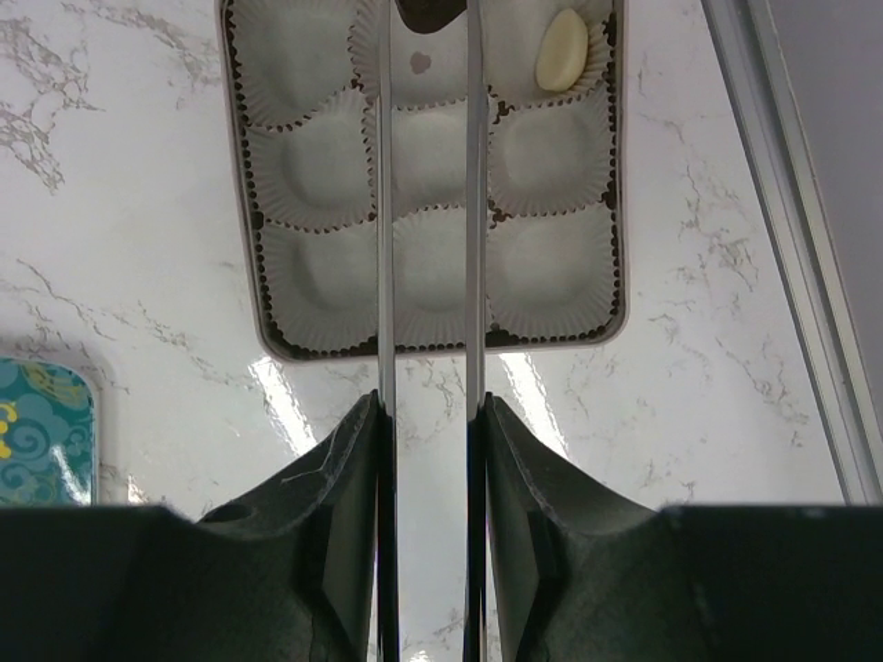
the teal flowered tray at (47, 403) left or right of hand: Left
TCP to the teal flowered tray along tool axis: 98mm
